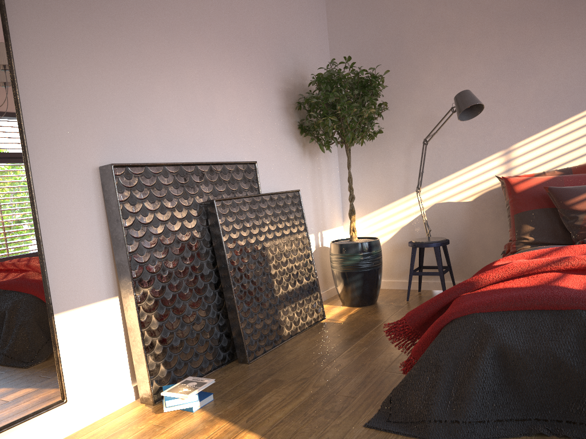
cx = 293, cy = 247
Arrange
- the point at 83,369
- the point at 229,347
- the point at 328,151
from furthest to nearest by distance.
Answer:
the point at 328,151, the point at 229,347, the point at 83,369

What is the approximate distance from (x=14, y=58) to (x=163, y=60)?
3.00ft

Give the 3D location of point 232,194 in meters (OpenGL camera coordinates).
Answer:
(-0.39, 0.35, -3.30)

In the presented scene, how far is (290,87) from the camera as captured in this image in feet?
13.5

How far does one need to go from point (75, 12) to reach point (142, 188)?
0.88 metres

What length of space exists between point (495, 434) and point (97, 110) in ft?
7.65

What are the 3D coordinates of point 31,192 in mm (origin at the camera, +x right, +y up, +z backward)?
(-1138, 240, -2206)

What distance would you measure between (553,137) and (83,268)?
3477 mm

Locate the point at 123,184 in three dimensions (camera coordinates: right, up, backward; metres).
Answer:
(-0.86, 0.32, -2.56)

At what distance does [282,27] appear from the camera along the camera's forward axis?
159 inches

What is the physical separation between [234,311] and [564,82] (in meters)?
2.98

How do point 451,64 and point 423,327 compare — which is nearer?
point 423,327

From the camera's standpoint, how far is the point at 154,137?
112 inches

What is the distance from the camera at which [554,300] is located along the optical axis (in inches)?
80.2

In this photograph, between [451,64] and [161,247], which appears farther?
[451,64]

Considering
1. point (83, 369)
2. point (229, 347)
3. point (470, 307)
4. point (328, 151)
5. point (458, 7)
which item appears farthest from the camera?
point (328, 151)

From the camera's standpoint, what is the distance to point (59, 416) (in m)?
2.33

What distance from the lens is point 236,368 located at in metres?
3.02

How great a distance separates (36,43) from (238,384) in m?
1.94

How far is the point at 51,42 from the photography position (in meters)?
2.33

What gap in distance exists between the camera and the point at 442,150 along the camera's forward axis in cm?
434

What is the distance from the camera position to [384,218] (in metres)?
4.70

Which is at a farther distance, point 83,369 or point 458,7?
point 458,7
